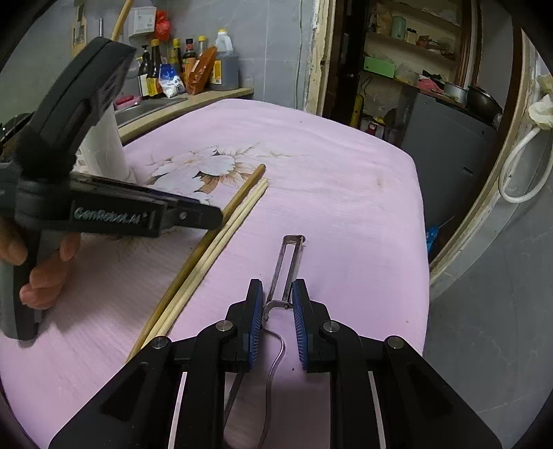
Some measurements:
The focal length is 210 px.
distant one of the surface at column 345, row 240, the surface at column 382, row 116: The surface at column 382, row 116.
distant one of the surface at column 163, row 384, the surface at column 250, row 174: The surface at column 250, row 174.
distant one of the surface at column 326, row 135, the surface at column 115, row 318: The surface at column 326, row 135.
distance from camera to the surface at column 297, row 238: 16.4 centimetres.
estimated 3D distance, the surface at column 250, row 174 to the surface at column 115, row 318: 19.6 centimetres.
